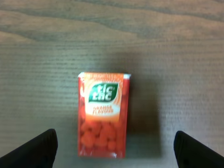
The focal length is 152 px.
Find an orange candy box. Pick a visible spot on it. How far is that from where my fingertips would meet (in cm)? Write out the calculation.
Where the fingertips would meet: at (112, 140), depth ≈ 9.6 cm
Orange candy box: at (103, 114), depth ≈ 11.1 cm
Forward = object depth − fingertip depth = 11.1 − 9.6 = 1.5 cm
Right of the fingertips ≈ -0.7 cm
Down from the fingertips ≈ -1.4 cm
Straight-line distance = √(forward² + right² + down²) = √(1.5² + (-0.7)² + (-1.4)²) = 2.2 cm
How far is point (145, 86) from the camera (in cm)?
12.2
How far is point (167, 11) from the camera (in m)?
0.120
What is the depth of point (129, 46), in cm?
12.1
